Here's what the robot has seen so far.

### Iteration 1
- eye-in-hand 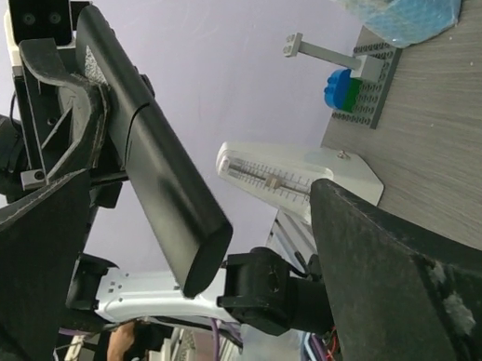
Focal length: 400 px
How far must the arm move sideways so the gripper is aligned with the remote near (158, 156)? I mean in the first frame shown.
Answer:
With respect to the gripper tips, the lateral displacement of the remote near (158, 156) is 1.4 centimeters left.

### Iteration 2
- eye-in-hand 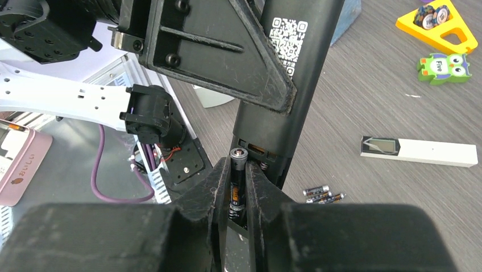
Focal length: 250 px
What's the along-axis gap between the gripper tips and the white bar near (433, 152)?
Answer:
Moving straight along its axis, the tool tip reaches the level of the white bar near (433, 152) after 13.4 centimeters.

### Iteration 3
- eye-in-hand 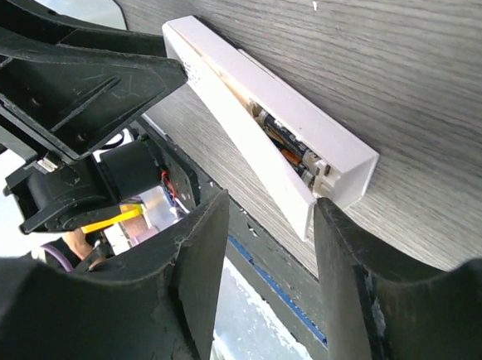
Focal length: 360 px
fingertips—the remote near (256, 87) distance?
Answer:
Measured from the fingertips, the remote near (256, 87) is 5.7 centimeters away.
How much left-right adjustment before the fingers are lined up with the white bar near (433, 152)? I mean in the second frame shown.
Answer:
The left/right gap between the gripper fingers and the white bar near (433, 152) measures 29.0 centimeters right.
